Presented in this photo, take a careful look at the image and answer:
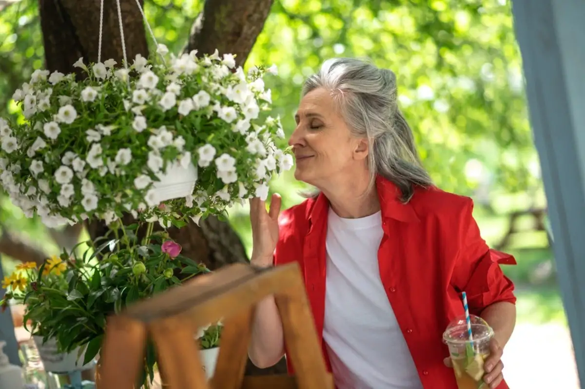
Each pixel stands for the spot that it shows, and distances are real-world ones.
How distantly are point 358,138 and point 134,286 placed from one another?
2.32 feet

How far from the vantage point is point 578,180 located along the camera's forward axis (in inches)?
62.6

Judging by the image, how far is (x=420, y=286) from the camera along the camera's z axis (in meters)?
1.81

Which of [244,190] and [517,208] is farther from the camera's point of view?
[517,208]

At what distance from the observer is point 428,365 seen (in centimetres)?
175

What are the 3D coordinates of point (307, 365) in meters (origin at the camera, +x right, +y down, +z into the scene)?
(0.02, 0.26, 1.05)

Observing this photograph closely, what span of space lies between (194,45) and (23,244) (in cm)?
240

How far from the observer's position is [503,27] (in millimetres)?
4059

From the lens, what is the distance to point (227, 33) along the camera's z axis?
2.33 m

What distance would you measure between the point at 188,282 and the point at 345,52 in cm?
293

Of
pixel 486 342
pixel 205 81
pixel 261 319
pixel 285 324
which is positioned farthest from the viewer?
pixel 261 319

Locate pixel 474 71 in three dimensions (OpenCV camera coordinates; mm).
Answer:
(1062, -720, 4070)

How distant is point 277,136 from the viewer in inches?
55.8

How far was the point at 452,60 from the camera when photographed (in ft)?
13.3

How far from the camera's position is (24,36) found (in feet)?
11.9

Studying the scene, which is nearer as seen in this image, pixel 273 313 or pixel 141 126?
pixel 141 126

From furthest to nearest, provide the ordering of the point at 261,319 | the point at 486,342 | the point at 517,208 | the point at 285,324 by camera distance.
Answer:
the point at 517,208, the point at 261,319, the point at 486,342, the point at 285,324

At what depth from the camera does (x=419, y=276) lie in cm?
181

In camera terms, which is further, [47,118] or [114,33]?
[114,33]

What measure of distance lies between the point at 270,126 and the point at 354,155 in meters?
0.54

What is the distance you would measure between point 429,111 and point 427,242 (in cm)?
242

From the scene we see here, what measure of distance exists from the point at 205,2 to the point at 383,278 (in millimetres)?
1194

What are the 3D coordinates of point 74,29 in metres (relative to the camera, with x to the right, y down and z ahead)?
(-0.68, -0.51, 2.16)
